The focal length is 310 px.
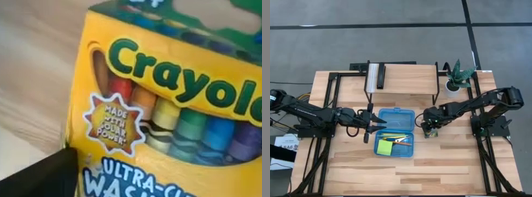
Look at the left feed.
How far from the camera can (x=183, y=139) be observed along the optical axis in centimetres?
8.9

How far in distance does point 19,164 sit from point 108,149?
2.93 inches

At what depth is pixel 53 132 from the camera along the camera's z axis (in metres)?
0.142

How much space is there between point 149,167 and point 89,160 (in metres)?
0.020

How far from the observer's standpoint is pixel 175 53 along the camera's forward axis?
0.278 feet

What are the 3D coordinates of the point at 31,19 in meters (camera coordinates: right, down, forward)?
(-0.042, -0.034, 0.135)

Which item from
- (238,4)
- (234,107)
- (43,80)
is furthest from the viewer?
(43,80)

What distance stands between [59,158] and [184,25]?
2.54 inches

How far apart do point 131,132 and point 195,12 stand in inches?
2.04

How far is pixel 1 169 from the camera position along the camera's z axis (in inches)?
6.15

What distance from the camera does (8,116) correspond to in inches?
5.85

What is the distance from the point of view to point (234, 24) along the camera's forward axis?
0.109 meters

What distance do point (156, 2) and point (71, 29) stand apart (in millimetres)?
38

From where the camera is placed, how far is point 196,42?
8.7cm

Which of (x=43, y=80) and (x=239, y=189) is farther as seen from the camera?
(x=43, y=80)

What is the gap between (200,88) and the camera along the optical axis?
0.276 feet

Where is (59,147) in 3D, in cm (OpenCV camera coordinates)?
(-3.2, 2.3, 14.2)

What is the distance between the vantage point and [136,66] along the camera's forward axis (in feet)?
0.292

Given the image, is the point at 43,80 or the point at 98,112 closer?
the point at 98,112

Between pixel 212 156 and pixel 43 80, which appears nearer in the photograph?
pixel 212 156

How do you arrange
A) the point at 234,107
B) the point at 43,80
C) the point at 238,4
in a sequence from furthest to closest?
the point at 43,80 → the point at 238,4 → the point at 234,107

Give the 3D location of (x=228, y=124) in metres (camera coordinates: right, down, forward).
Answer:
(0.028, 0.007, 0.084)
